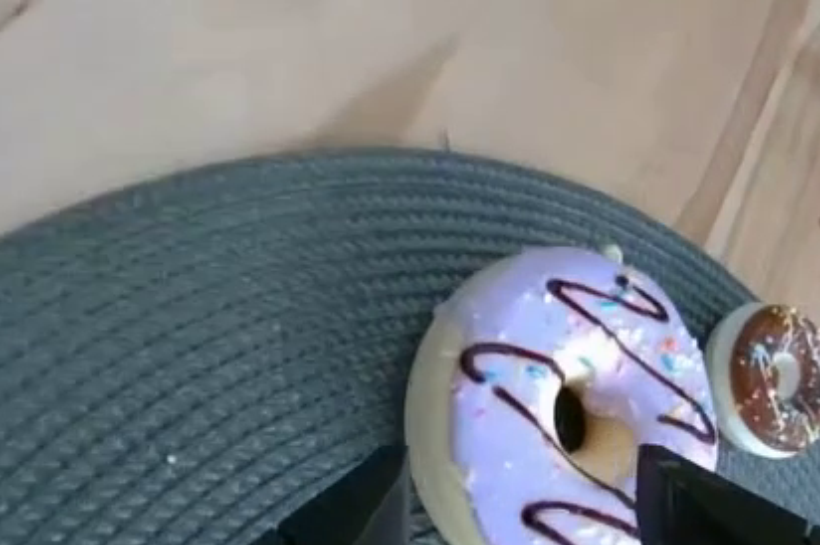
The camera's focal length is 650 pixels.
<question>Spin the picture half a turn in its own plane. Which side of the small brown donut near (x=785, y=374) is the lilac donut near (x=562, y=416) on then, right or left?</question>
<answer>right</answer>
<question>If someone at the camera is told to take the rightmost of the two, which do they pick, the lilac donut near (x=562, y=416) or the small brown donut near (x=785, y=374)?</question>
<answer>the small brown donut</answer>
